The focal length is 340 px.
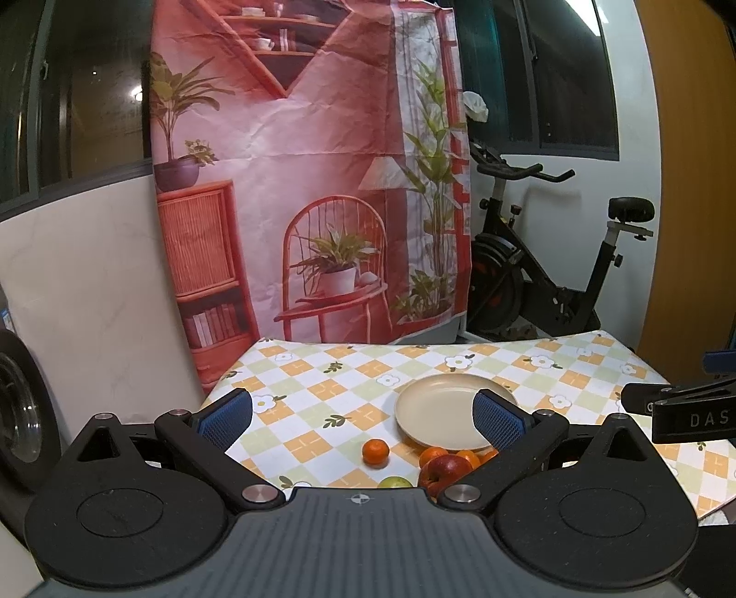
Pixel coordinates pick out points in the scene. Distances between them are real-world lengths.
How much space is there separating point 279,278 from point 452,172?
0.87 meters

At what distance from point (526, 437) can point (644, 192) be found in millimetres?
1630

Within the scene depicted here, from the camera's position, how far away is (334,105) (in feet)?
3.17

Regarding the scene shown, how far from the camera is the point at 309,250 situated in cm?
106.7

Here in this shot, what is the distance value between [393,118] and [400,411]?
1043 mm

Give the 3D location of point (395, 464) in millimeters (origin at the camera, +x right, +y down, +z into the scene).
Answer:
(47, 211, 438)

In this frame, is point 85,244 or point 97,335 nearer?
point 85,244

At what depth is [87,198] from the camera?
832 millimetres

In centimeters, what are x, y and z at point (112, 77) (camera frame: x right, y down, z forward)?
(-94.8, -89.3, 81.5)

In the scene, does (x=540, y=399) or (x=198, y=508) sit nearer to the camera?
(x=198, y=508)

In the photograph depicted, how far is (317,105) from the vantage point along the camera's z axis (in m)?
0.93

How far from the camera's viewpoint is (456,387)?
0.57m

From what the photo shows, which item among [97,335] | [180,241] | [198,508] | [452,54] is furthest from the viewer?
[452,54]

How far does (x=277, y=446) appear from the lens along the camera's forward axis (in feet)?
1.58

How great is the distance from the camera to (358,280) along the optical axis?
47.84 inches

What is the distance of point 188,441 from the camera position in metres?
0.08

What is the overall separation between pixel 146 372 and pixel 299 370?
78.2 cm

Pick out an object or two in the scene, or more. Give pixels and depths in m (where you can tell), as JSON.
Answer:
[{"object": "red apple", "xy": [444, 472], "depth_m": 0.345}, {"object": "empty beige plate", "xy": [442, 414], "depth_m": 0.521}, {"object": "printed backdrop", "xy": [299, 184], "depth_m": 0.982}, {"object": "exercise bike", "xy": [543, 276], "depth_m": 1.329}, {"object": "green apple", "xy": [394, 482]}]
